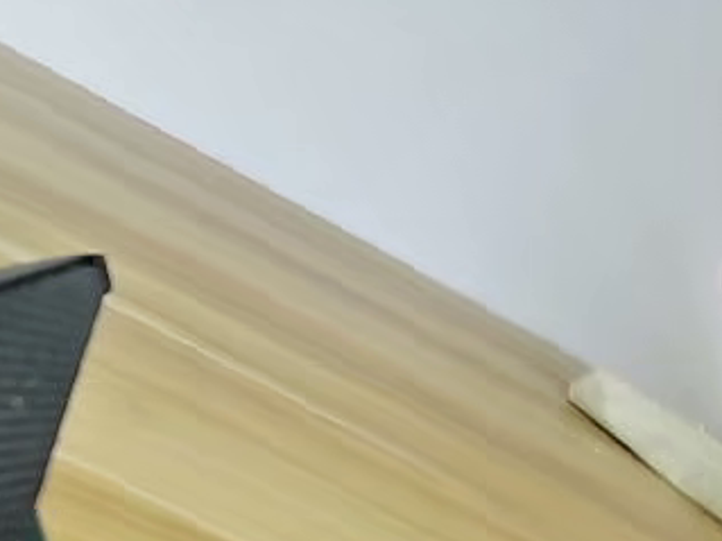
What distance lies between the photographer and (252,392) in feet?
1.12

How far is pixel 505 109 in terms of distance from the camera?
656 millimetres

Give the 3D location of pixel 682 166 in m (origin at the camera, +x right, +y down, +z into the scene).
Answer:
(0.319, -0.104, 0.682)

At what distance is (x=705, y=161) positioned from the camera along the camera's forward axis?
2.239 ft

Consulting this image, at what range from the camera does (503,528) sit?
0.36 metres

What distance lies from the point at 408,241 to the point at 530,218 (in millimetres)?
125

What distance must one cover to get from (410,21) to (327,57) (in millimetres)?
85

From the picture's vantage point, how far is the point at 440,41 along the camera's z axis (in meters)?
0.63

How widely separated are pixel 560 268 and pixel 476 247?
9.0 cm

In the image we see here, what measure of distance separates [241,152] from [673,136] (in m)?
0.42

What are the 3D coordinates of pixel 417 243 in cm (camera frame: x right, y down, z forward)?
(5.7, -2.8, 69.3)

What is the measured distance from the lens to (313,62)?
631mm

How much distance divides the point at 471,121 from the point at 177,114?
0.28 meters

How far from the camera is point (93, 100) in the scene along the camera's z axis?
0.61 metres

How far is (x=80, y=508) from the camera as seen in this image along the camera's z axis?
0.22m

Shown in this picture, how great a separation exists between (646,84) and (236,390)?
0.52m

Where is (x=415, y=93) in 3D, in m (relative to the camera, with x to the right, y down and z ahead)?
(0.052, -0.169, 0.646)

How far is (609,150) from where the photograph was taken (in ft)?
2.21
